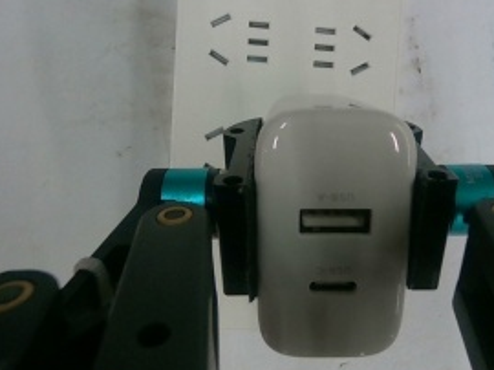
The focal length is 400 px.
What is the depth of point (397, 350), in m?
0.194
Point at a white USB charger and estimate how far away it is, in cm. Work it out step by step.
Position in the image: (332, 237)
Endpoints: (335, 107), (335, 356)
Span in the image = 356 - 107 = 249 px
Real span ~ 5.6 cm
Depth = focal length * real span / span in the image = 400 * 5.6 / 249 = 9.0 cm
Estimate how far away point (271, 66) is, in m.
0.150
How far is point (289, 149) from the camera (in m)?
0.080
